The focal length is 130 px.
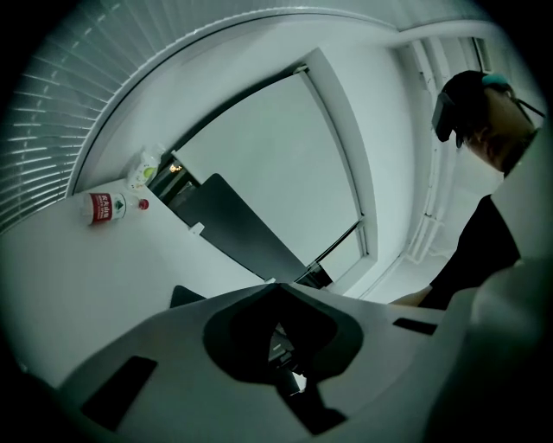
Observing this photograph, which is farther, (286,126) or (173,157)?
(286,126)

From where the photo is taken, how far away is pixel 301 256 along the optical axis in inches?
42.89

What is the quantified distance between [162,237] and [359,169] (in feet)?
3.881

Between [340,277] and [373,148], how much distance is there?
1.655 metres

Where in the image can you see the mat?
(184,296)

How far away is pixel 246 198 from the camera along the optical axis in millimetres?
709

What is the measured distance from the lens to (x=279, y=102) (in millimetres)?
544

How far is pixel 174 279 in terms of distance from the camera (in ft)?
0.924

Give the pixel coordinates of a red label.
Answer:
[106, 207]

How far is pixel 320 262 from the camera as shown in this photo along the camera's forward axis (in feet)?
4.376

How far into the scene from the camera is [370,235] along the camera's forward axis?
132.7cm

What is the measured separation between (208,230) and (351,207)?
3.670ft

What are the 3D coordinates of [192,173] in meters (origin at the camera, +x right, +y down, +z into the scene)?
(-0.395, -0.228, 0.531)

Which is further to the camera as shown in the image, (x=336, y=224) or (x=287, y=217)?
(x=336, y=224)

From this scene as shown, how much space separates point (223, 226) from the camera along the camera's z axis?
55.2 centimetres

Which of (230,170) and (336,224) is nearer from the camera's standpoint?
(230,170)

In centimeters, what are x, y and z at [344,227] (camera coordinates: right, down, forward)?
(64.3, 5.6, 115.5)

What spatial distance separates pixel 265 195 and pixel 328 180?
46.9 centimetres

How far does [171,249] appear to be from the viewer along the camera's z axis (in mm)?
340
